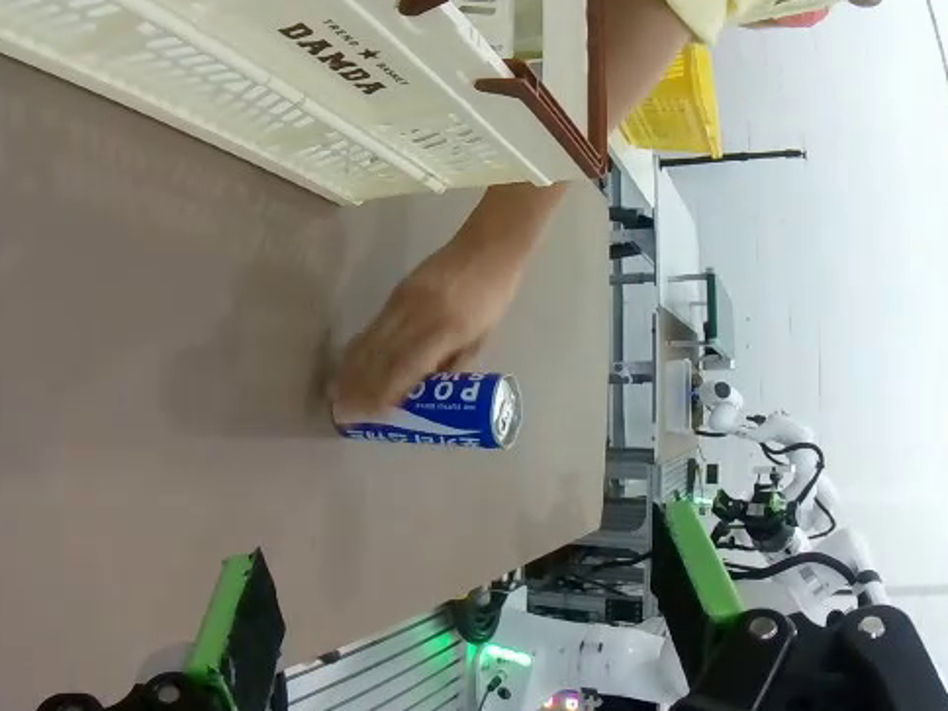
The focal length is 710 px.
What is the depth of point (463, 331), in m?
0.493
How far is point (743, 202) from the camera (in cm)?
443.4
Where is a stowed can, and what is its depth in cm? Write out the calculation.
Location: (473, 410)
Edge pixels: (428, 377), (428, 443)
Size in the image = 443 - 377 = 66 px
Physical size ≈ 4.5 cm
Depth = focal length × physical size / size in the image = 710 × 4.5 / 66 = 48.4 cm
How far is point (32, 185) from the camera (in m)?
0.305
